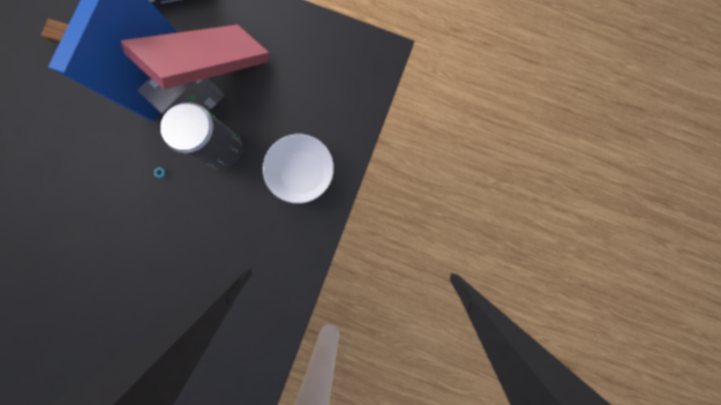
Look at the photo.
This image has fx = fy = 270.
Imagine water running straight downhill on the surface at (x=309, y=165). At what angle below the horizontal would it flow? 0°
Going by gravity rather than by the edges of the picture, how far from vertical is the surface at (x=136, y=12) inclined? 0°
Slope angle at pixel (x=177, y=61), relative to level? 36°
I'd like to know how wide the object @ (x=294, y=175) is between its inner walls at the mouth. 114 millimetres
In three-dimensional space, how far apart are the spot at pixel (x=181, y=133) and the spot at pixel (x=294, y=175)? 176 millimetres
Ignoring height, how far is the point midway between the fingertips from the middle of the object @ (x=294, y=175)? 155 millimetres
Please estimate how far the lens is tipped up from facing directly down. 6°
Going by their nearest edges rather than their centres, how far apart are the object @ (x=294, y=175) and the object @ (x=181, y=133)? 58 millimetres
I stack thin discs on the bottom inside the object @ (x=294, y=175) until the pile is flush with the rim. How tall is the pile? 34 millimetres
